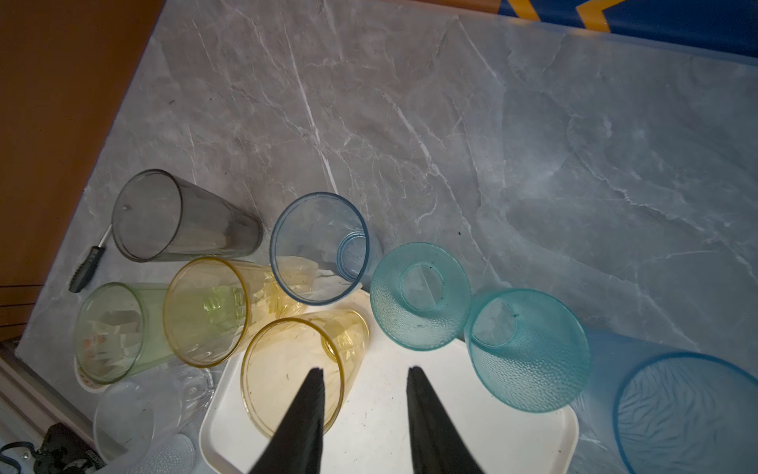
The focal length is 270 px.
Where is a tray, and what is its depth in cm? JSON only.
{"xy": [514, 441], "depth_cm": 27.8}
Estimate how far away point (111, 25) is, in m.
0.482
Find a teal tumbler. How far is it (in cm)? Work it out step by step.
Pixel: (404, 315)
Opposite edges: (372, 285), (469, 307)
Size in pixels = √((469 - 372)² + (307 - 285)²) = 99 px
True size ≈ 7.8 cm
Depth = focal length · true size / size in pixels = 270 · 7.8 / 99 = 21.3 cm
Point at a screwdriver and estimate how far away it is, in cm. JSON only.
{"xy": [85, 272], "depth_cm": 42.4}
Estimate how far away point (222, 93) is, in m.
0.430
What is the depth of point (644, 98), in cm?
29.8
